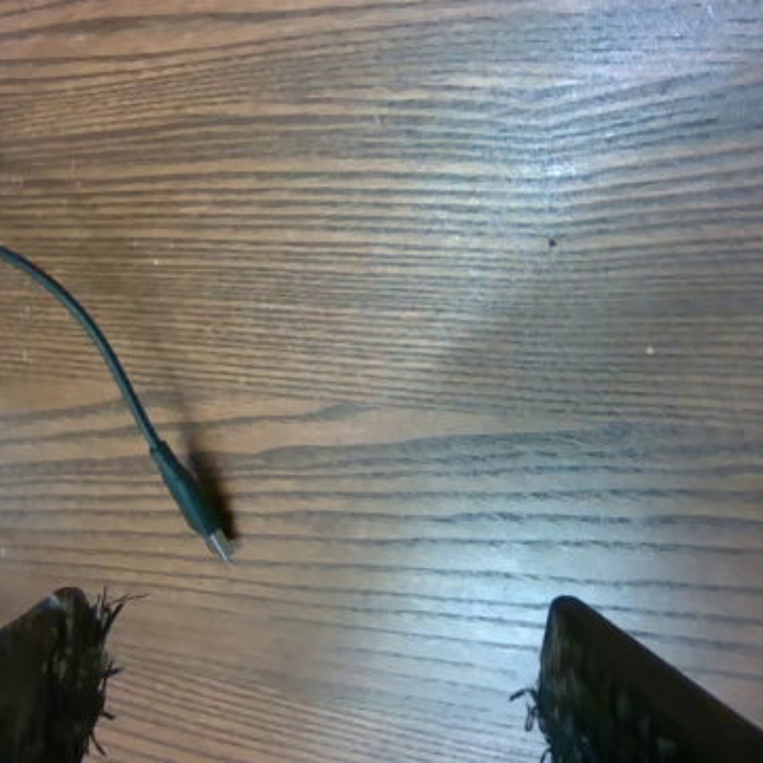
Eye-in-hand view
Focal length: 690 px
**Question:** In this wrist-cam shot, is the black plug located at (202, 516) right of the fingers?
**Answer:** No.

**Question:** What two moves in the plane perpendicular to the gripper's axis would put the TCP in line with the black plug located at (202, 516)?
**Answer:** Left 4.7 cm, then down 7.8 cm.

